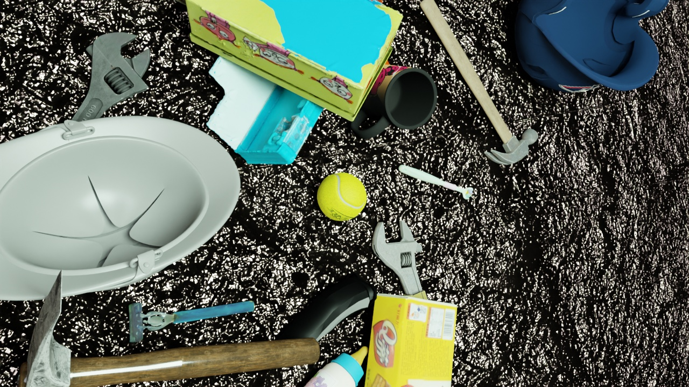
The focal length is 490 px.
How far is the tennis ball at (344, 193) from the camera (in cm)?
66.7
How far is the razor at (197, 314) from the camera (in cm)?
57.1
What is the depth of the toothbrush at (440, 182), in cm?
79.5
